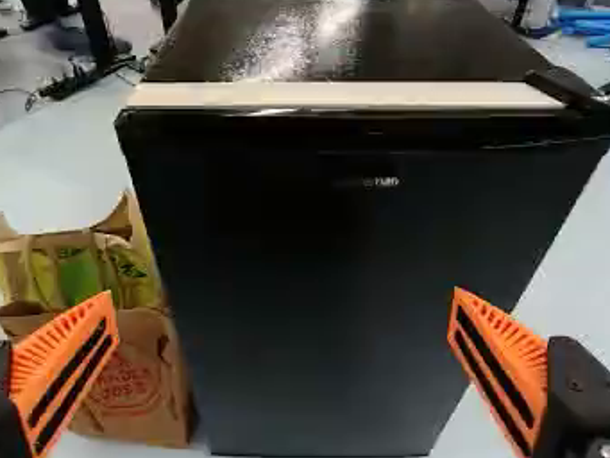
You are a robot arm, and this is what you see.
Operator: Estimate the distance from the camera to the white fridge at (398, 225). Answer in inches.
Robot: I don't see the white fridge anywhere in the frame.
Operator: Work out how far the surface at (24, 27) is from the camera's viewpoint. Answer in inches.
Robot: 112.4 inches
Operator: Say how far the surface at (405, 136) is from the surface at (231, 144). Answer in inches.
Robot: 6.2 inches
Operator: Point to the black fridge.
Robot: (305, 281)
